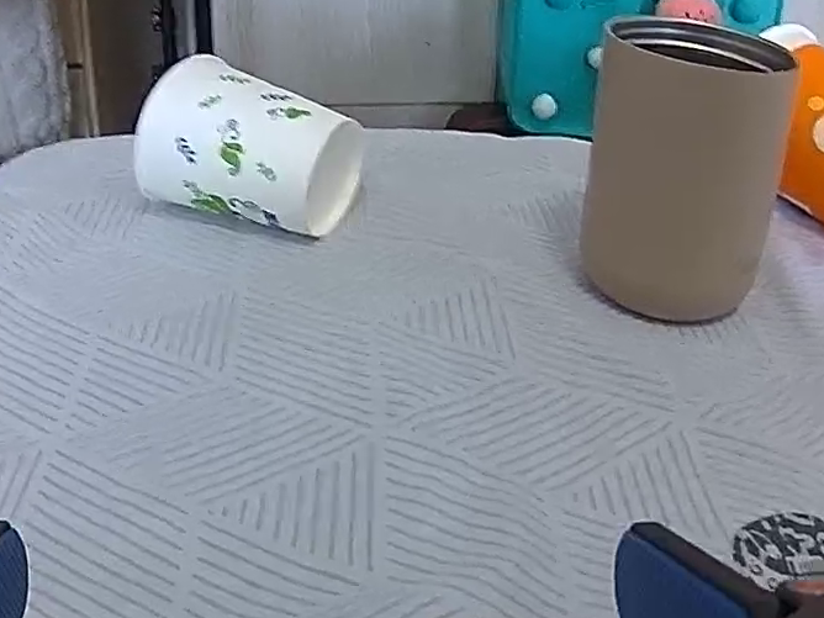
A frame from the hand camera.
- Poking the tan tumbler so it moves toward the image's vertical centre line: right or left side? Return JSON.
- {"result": "right"}
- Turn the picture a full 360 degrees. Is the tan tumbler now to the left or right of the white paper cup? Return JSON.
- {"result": "right"}
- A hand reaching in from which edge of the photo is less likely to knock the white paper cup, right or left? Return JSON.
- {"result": "right"}
